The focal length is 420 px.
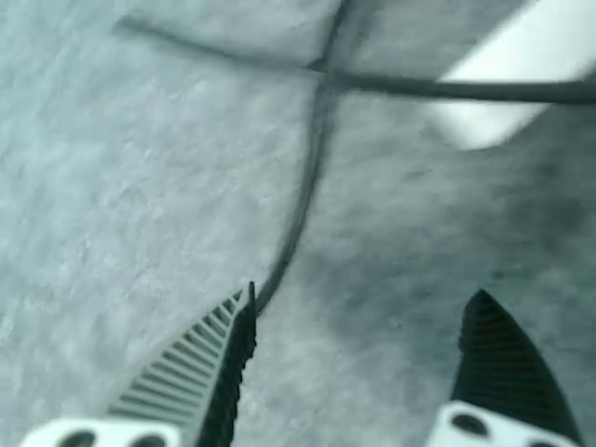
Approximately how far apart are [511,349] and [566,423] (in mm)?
21

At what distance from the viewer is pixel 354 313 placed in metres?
0.154

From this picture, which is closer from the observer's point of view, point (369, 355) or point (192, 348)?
point (192, 348)

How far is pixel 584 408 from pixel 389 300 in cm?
7.0

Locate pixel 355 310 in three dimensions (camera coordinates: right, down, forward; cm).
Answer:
(2.4, 3.3, 15.4)

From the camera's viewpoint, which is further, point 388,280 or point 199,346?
point 388,280

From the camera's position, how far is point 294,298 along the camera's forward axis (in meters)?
0.161

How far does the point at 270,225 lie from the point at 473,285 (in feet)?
0.253

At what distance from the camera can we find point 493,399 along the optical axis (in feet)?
0.265

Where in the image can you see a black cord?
(303, 206)

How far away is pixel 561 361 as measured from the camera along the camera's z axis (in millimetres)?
138

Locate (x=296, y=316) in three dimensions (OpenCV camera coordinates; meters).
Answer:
(0.002, 0.037, 0.161)

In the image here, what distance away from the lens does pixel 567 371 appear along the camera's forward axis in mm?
138

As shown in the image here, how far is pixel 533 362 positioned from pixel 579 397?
2.70 inches

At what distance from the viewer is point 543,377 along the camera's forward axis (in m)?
0.086

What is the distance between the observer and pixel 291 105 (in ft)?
0.537

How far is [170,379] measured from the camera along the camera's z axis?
0.087 meters
